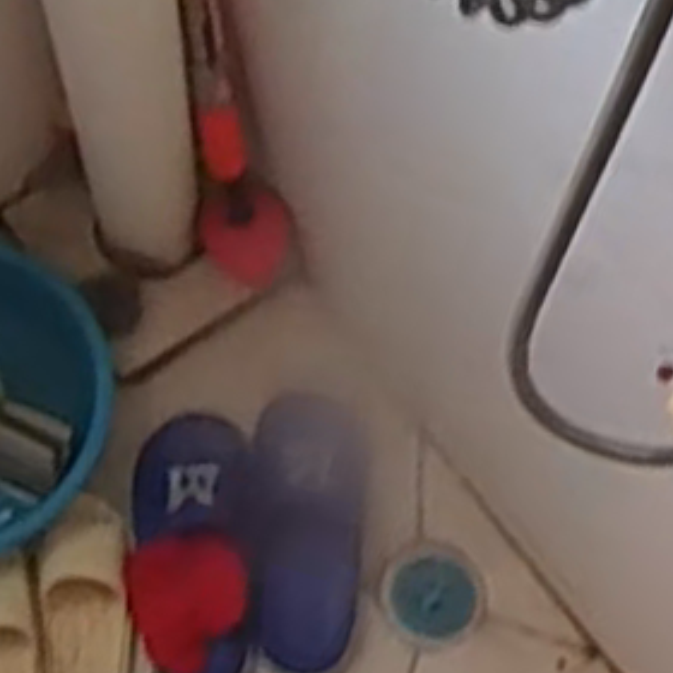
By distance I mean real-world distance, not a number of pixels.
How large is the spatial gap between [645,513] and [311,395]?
37.7 centimetres

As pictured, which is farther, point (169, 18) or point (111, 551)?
point (111, 551)

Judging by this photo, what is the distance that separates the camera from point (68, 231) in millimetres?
1687

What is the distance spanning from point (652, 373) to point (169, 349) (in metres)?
0.813

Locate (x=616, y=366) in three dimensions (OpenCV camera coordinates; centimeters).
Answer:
(17.8, 1.9, 98.7)

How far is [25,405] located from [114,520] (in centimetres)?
15.3

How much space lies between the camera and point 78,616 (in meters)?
1.576

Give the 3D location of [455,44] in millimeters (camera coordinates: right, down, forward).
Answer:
(109, -269, 1438)

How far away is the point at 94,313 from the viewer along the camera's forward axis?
5.445ft

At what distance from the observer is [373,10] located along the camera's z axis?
1.424 meters

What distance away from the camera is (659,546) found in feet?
5.222

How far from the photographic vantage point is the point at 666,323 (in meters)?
0.964

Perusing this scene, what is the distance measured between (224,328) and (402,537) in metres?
0.313

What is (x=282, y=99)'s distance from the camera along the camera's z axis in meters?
1.544

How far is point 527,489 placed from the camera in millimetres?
1683

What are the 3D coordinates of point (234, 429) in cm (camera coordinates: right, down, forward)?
(-11.0, 9.9, 164.4)

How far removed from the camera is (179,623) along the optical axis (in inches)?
61.53

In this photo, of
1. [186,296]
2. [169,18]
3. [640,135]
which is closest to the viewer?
[640,135]

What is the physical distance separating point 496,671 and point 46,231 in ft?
2.235

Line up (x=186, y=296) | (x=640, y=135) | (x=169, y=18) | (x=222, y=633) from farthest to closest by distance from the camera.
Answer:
(x=186, y=296)
(x=222, y=633)
(x=169, y=18)
(x=640, y=135)

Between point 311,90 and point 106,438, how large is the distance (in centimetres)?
41.3

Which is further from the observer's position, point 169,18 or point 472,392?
point 472,392

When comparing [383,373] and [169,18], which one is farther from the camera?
[383,373]
